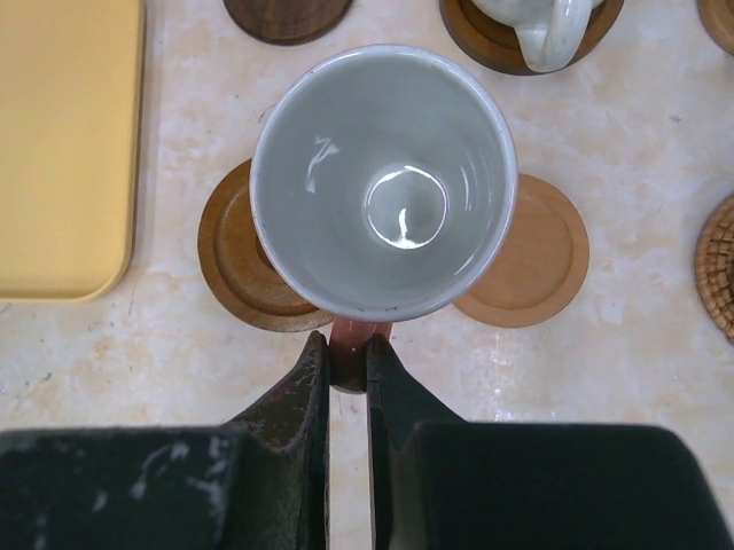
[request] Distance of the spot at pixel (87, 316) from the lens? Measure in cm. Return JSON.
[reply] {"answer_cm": 28.3}
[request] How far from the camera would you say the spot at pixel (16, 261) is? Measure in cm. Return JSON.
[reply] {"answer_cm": 28.8}
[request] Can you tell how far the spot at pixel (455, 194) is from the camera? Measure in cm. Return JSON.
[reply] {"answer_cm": 12.8}
